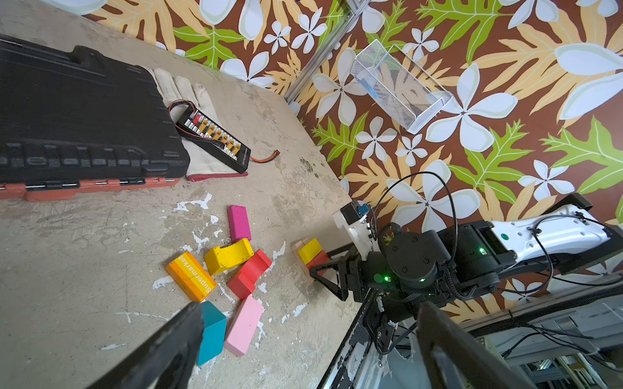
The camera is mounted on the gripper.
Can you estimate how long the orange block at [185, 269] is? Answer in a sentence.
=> I'd guess 5.8 cm.
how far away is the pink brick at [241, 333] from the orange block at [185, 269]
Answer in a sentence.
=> I get 10.2 cm.
